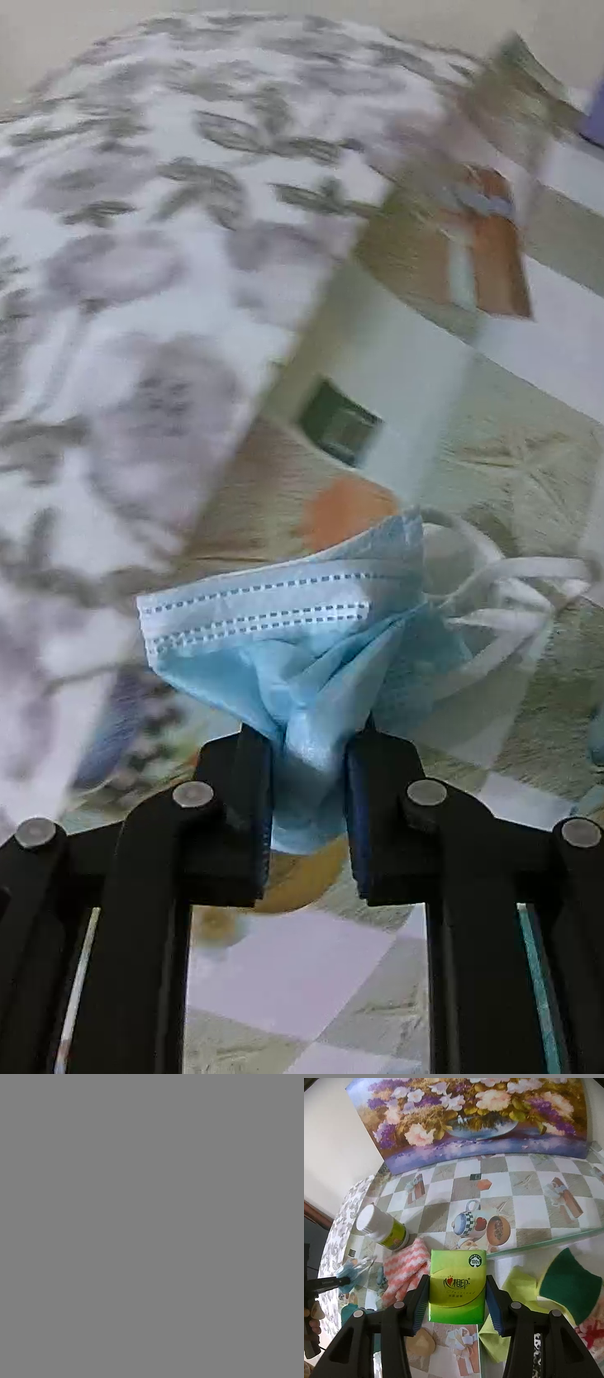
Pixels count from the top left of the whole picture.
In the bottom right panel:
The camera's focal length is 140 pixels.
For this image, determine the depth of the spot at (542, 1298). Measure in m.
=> approximately 0.149m
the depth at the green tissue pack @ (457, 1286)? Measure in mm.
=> approximately 99mm
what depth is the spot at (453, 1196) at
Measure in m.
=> approximately 0.285m
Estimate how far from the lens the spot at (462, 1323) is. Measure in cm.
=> approximately 9.1cm
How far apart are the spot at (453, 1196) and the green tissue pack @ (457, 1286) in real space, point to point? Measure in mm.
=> approximately 216mm
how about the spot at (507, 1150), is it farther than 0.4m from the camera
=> nope
